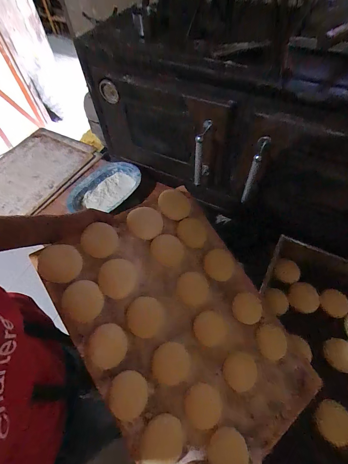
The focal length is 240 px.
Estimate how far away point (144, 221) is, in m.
0.60
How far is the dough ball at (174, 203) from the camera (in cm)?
66.3
